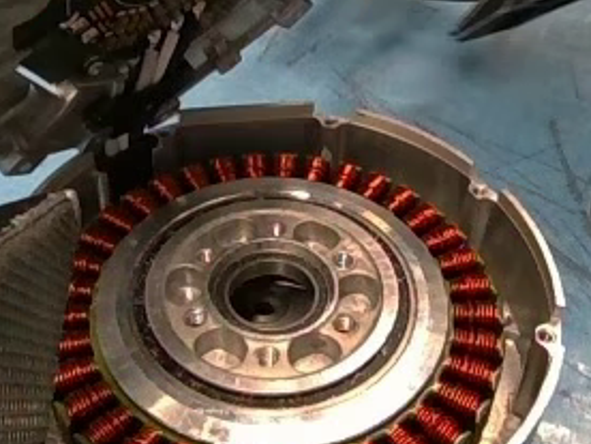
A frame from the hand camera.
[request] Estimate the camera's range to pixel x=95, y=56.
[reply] 4.7 inches.
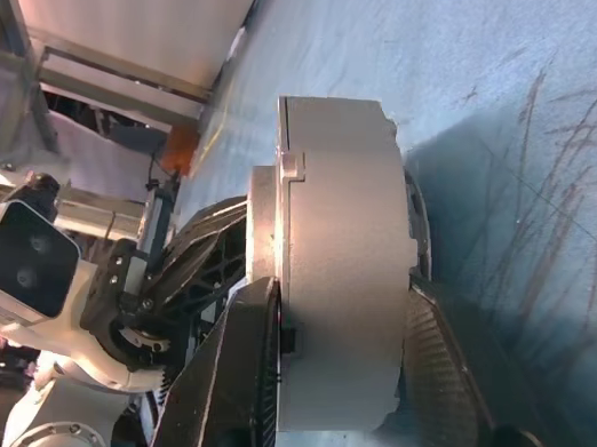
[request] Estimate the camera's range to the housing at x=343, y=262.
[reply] 3.5 inches.
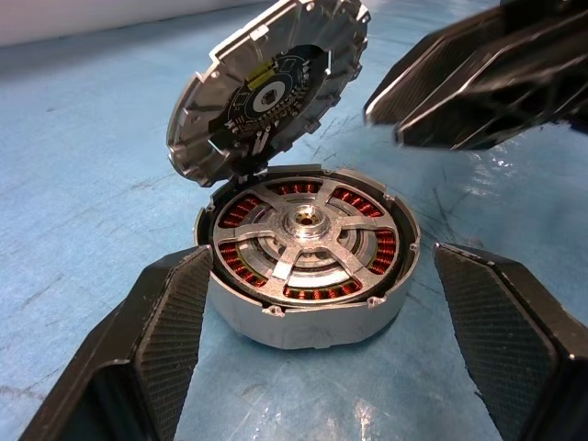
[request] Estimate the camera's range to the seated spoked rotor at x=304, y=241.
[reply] 5.3 inches.
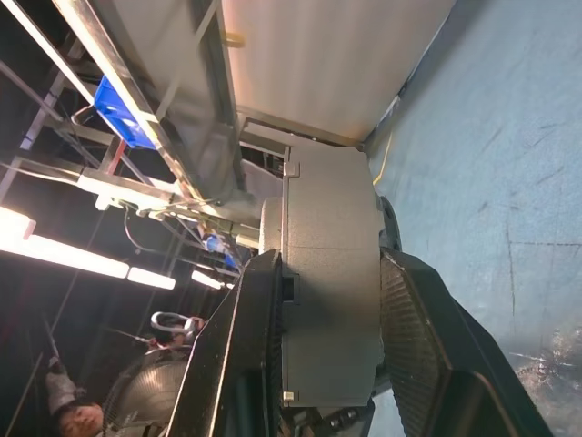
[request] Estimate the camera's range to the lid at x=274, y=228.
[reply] 4.0 inches.
